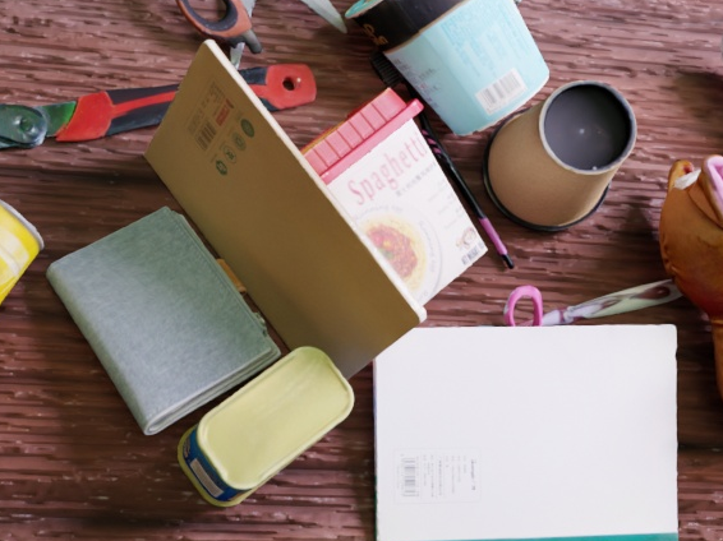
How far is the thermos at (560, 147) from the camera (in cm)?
79.5
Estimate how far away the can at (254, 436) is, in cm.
72.4
